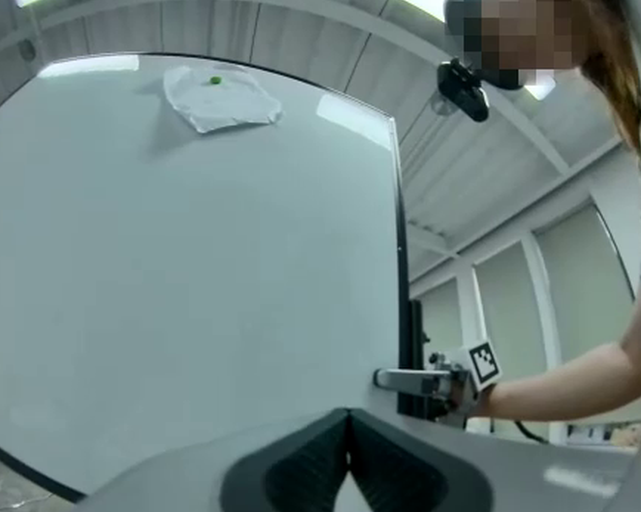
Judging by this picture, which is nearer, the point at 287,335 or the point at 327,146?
the point at 287,335

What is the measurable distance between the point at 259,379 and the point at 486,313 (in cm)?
257.9

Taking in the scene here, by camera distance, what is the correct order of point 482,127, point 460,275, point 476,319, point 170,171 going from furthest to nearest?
point 460,275 > point 476,319 > point 482,127 > point 170,171

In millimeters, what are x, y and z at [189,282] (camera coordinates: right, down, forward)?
(-154, 27, 242)

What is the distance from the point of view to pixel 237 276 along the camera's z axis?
26.1cm

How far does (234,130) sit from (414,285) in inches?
130.21

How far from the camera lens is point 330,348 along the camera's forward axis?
25.3cm

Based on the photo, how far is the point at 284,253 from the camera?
0.29 meters

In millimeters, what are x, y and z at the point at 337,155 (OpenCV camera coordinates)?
(29, -185, 402)

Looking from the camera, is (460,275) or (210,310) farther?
(460,275)

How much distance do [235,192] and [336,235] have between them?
155 mm

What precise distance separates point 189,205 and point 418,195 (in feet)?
7.11

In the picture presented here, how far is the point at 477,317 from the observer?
78.50 inches

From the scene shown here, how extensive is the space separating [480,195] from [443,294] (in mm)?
1342

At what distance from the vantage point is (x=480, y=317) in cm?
198.2

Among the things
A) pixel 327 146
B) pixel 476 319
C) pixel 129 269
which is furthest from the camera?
pixel 476 319

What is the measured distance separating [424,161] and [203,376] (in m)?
2.05

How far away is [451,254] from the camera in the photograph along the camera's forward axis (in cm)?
244.6

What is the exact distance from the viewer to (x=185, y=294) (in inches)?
9.27

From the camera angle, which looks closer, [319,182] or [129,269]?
[129,269]

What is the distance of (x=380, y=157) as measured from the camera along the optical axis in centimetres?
44.0

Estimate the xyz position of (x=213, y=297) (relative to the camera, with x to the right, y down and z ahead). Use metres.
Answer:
(-0.125, 0.045, 0.243)

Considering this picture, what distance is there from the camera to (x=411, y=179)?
6.289 feet
